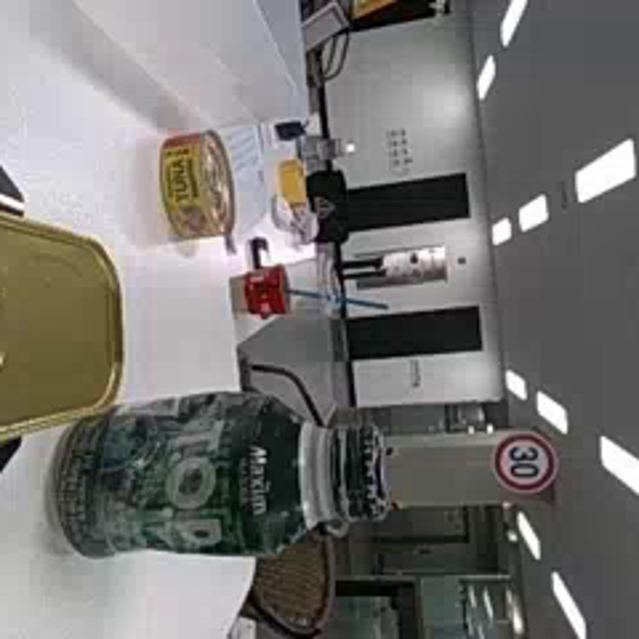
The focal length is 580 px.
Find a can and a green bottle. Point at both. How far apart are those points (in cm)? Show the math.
Can: pixel (195, 177), depth ~ 38.5 cm
Green bottle: pixel (203, 475), depth ~ 21.9 cm
Offset in the image plane ~ 15.5 cm
Depth offset = 38.5 - 21.9 = 16.6 cm
Straight-line distance = sqrt(offset in the image plane**2 + depth offset**2) = sqrt(15.5**2 + 16.6**2) = 22.7 cm
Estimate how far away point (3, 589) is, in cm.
20.4
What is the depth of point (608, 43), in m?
4.184
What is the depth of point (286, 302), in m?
0.895
